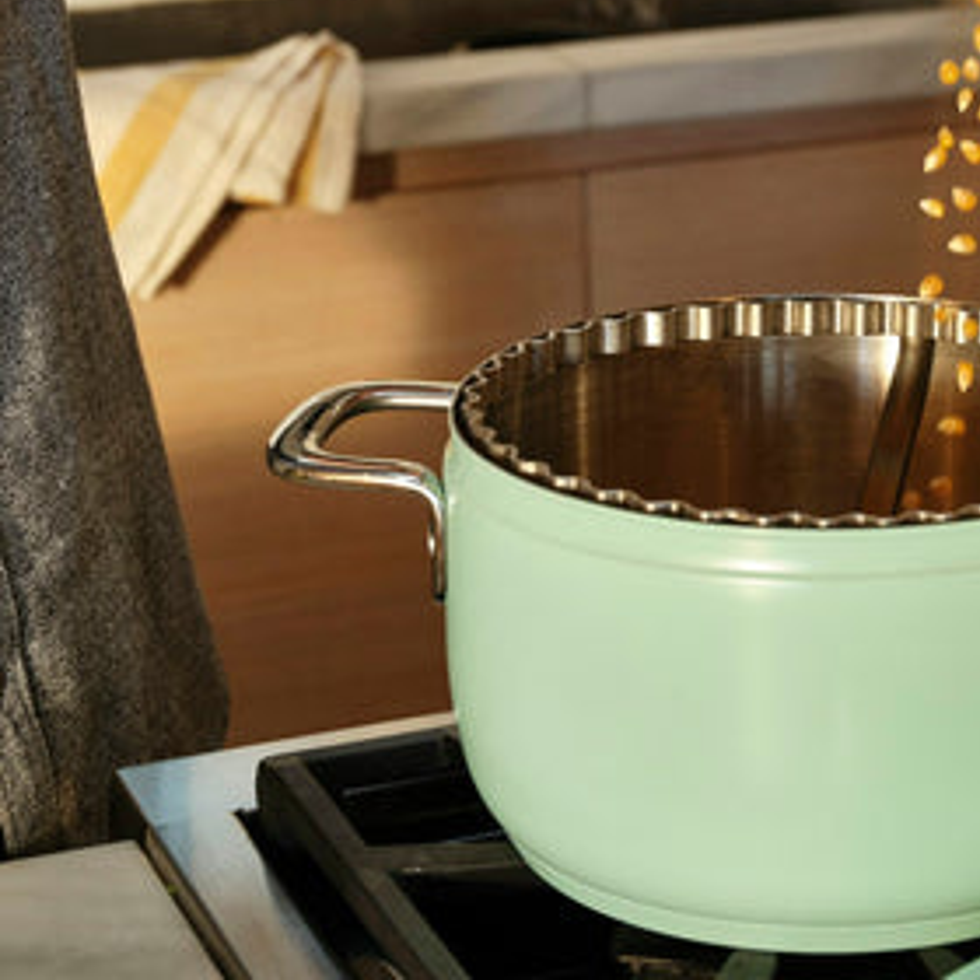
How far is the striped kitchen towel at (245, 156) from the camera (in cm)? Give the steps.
Edge pixels: (97, 187), (360, 142)
Real span ~ 19.7 cm
Span in the image = sqrt((360 - 97)**2 + (187 - 142)**2) = 267 px
Focal length ~ 2390 px
Depth = focal length * real span / span in the image = 2390 * 19.7 / 267 = 176.3 cm
